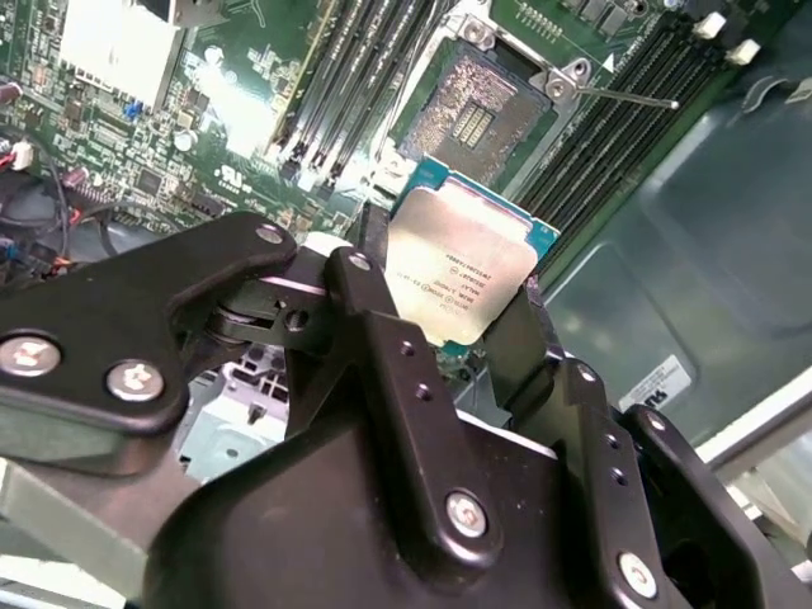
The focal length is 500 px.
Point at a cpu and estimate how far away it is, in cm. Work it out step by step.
Pixel: (458, 270)
Endpoints: (390, 224), (511, 296)
Size in pixels = √((511 - 390)² + (296 - 224)²) = 141 px
Real size ≈ 4.2 cm
Depth = focal length × real size / size in pixels = 500 × 4.2 / 141 = 14.9 cm
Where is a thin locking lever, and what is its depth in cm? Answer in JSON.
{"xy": [624, 94], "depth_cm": 22.2}
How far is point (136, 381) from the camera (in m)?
0.062
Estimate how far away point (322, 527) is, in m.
0.059
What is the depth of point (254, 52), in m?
0.231
